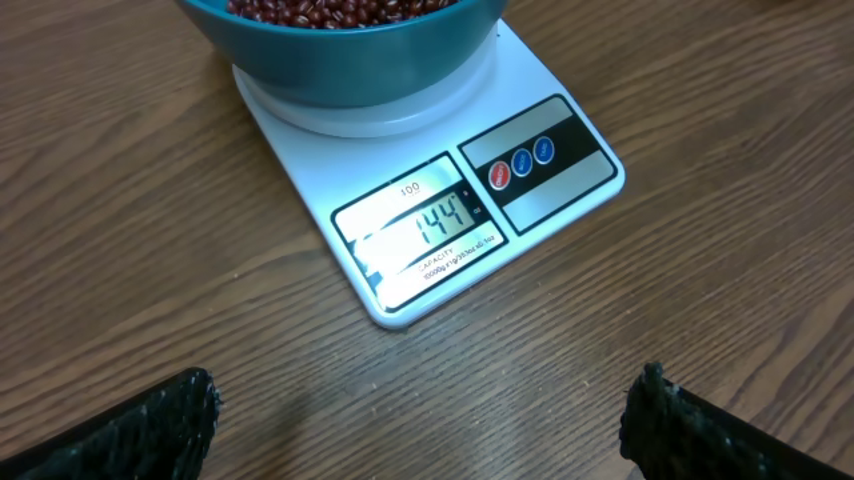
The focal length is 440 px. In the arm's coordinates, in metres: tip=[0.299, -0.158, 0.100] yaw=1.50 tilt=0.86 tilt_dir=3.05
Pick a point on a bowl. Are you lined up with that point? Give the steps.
Bowl: at (342, 68)
Going straight down, the gripper lands at: (419, 410)
Gap right in the picture ≈ -0.032 m
Gap up in the picture ≈ 0.114 m
Picture right, in the arm's axes = (cos(yaw), sin(yaw)) = (cos(1.50), sin(1.50)) = (0.071, 0.997)
Picture up, in the arm's axes = (-sin(yaw), cos(yaw)) = (-0.997, 0.071)
Move = gap right × picture right + gap up × picture up = -0.032 × (0.071, 0.997) + 0.114 × (-0.997, 0.071) = (-0.116, -0.024) m
New position = tip + move = (0.299, -0.158) + (-0.116, -0.024) = (0.183, -0.182) m
Length of the move = √((-0.116)² + (-0.024)²) = 0.118 m
Lined up (within 0.02 m)? 0.118 ≥ 0.02, so no
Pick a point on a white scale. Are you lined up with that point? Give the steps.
White scale: at (446, 175)
Going straight down, the gripper lands at: (419, 410)
Gap right in the picture ≈ 0.010 m
Gap up in the picture ≈ 0.108 m
Picture right, in the arm's axes = (cos(yaw), sin(yaw)) = (cos(1.50), sin(1.50)) = (0.071, 0.997)
Picture up, in the arm's axes = (-sin(yaw), cos(yaw)) = (-0.997, 0.071)
Move = gap right × picture right + gap up × picture up = 0.010 × (0.071, 0.997) + 0.108 × (-0.997, 0.071) = (-0.107, 0.018) m
New position = tip + move = (0.299, -0.158) + (-0.107, 0.018) = (0.192, -0.140) m
Length of the move = √((-0.107)² + 0.018²) = 0.109 m
Lined up (within 0.02 m)? 0.109 ≥ 0.02, so no
